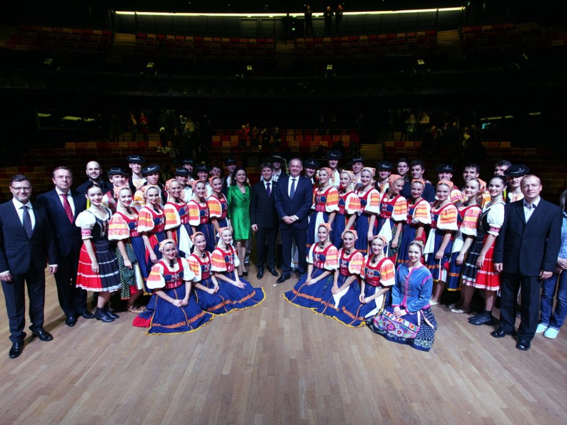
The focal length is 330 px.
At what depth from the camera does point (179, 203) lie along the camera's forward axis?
13.2 feet

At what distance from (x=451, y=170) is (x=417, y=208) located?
32.5 inches

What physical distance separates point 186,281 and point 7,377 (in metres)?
1.64

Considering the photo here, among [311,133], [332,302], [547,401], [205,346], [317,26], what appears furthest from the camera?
[317,26]

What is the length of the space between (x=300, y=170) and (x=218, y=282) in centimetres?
188

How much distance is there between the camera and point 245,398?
2571 millimetres

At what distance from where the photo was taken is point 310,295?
4.12 m

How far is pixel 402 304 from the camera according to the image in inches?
131

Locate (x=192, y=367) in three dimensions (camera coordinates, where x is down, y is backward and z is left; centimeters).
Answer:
(138, -293, 80)

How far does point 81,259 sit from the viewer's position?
3.43m

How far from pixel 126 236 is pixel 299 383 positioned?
7.37 feet

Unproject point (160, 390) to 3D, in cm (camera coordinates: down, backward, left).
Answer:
(144, -268, 100)

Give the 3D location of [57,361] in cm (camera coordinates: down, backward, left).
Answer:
(137, -306, 208)

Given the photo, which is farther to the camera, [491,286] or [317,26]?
[317,26]

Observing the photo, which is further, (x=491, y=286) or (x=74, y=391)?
(x=491, y=286)

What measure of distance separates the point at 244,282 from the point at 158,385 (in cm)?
178

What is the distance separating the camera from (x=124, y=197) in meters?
3.40

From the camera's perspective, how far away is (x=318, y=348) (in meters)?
3.20

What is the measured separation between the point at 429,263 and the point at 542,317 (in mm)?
1253

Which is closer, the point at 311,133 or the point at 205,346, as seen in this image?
the point at 205,346

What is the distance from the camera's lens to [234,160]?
202 inches

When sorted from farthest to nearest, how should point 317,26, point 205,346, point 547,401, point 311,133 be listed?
1. point 317,26
2. point 311,133
3. point 205,346
4. point 547,401

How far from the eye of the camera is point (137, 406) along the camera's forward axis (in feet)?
8.22
